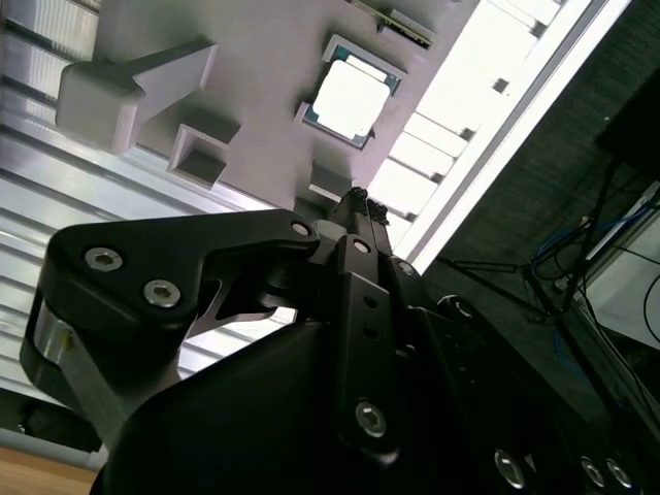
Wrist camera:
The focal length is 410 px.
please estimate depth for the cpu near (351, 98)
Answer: 10.8 in
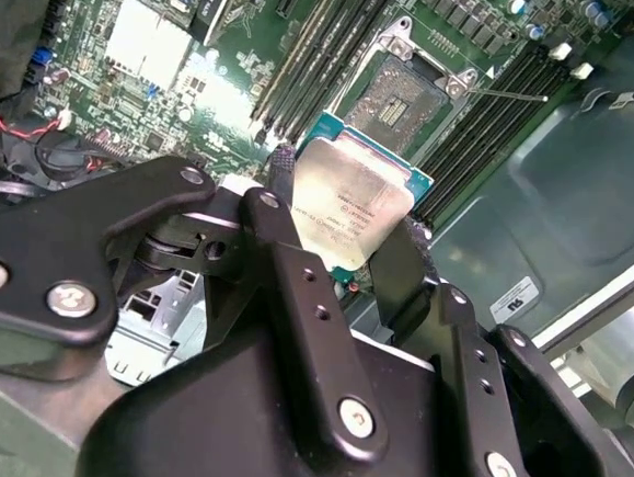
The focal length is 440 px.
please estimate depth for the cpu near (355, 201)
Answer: 5.7 in
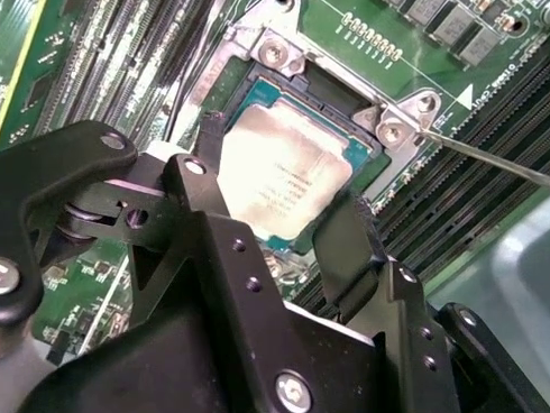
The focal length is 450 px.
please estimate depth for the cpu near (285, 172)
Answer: 6.0 in
